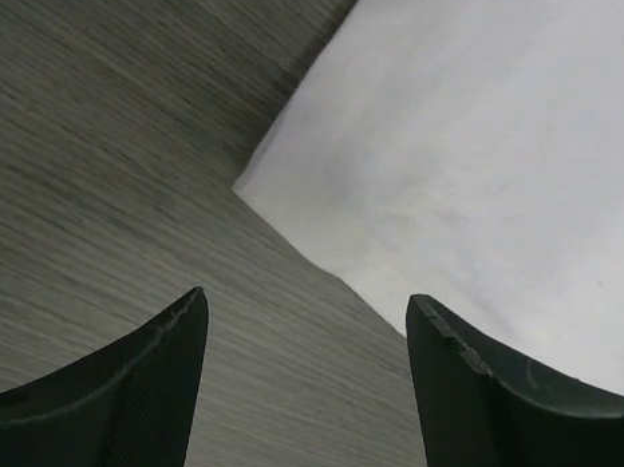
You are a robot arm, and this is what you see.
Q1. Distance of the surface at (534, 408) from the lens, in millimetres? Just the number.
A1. 68

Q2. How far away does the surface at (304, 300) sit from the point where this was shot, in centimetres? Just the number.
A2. 20.1

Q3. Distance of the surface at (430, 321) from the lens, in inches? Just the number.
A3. 4.8

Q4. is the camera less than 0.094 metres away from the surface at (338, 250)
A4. Nope.

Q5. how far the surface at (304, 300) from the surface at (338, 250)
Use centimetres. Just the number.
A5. 2.3

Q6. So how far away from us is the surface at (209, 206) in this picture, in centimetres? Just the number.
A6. 17.6

